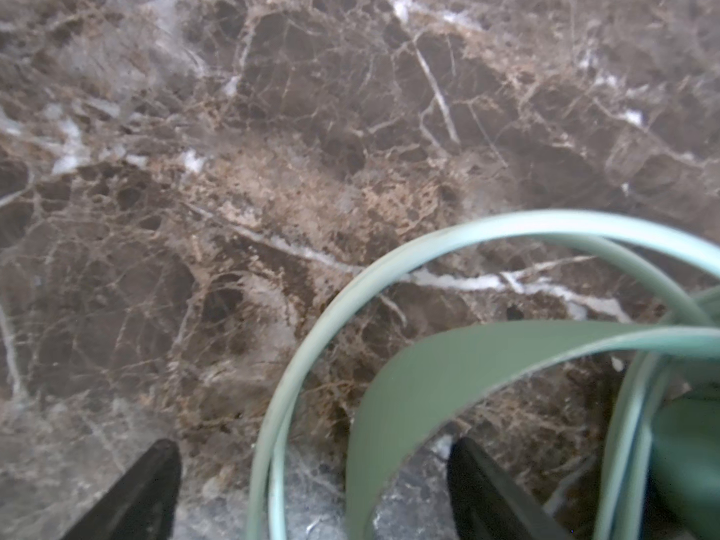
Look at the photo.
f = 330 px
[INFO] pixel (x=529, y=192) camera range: 155 mm
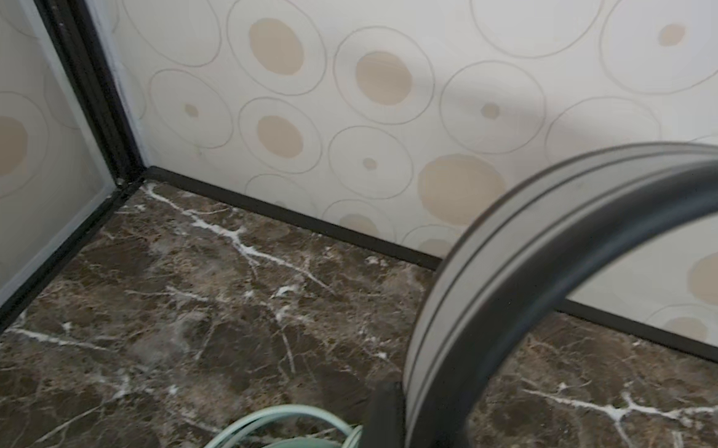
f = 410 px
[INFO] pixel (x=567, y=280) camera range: 59 mm
